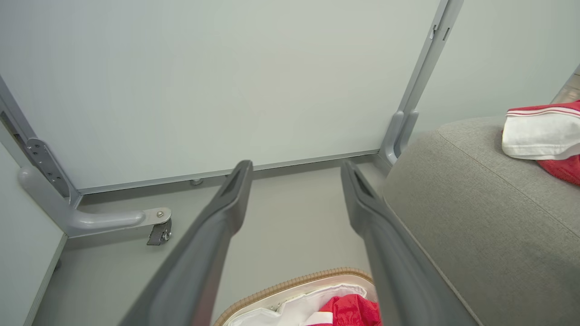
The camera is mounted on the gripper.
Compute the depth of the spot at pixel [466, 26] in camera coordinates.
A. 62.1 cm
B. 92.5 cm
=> A. 62.1 cm
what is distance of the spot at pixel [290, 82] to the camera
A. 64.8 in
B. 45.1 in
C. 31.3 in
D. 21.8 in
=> D. 21.8 in
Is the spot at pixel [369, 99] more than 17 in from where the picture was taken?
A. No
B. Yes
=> B. Yes
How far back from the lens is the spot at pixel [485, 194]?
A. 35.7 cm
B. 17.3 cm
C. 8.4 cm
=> A. 35.7 cm
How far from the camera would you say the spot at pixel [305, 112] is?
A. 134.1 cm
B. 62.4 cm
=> B. 62.4 cm
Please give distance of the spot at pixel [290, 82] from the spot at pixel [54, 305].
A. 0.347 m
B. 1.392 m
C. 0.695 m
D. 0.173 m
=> C. 0.695 m
